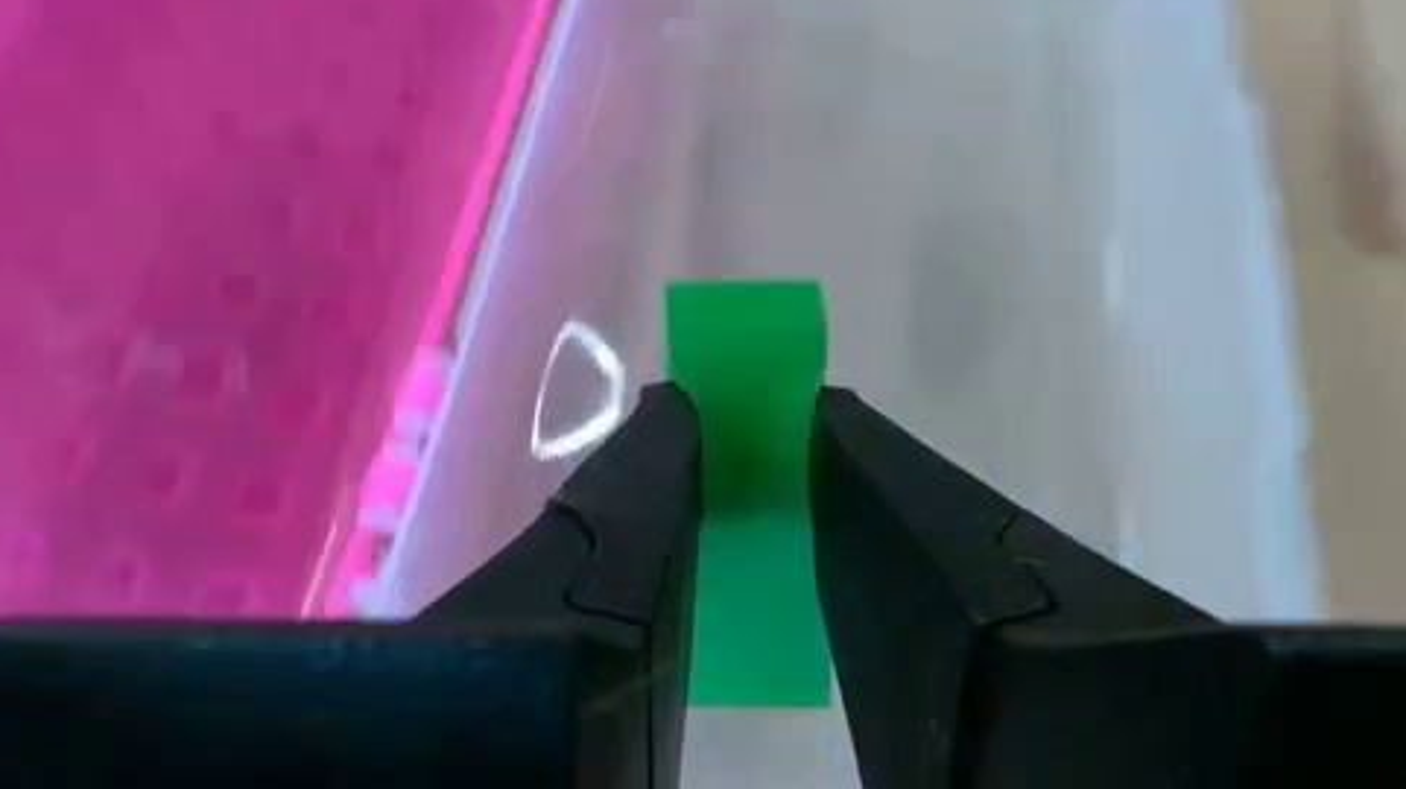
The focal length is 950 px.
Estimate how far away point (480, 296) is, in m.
0.136
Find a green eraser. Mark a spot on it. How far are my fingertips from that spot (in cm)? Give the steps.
Where the fingertips would meet: pixel (770, 438), depth ≈ 11.0 cm
Green eraser: pixel (743, 325), depth ≈ 10.1 cm
Forward = object depth - fingertip depth = 10.1 - 11.0 = -0.9 cm
Right of the fingertips ≈ -0.4 cm
Down from the fingertips ≈ -1.3 cm
Total distance = √(forward² + right² + down²) = √((-0.9)² + (-0.4)² + (-1.3)²) = 1.6 cm
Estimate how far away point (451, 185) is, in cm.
18.9
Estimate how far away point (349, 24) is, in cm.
20.3
